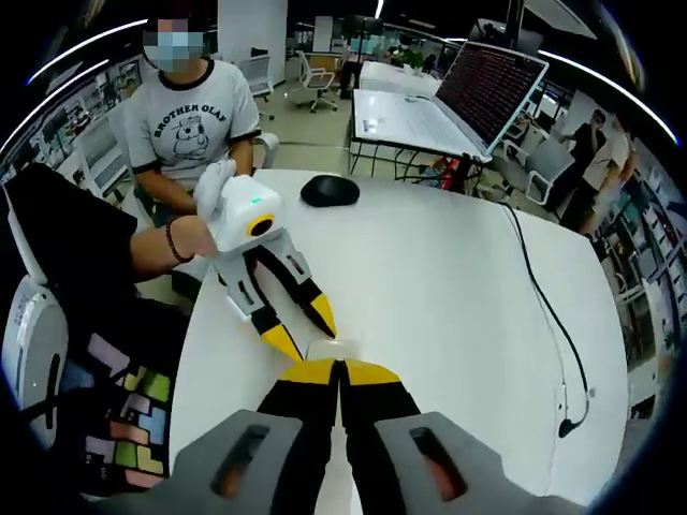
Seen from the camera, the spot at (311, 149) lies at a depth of 76.0 inches.
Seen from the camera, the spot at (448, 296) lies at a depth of 11.8 inches.
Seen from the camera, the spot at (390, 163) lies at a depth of 73.9 inches.
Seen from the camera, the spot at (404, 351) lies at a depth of 9.9 inches.
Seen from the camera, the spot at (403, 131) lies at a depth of 14.1 inches.
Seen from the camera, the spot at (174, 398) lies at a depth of 7.1 inches.
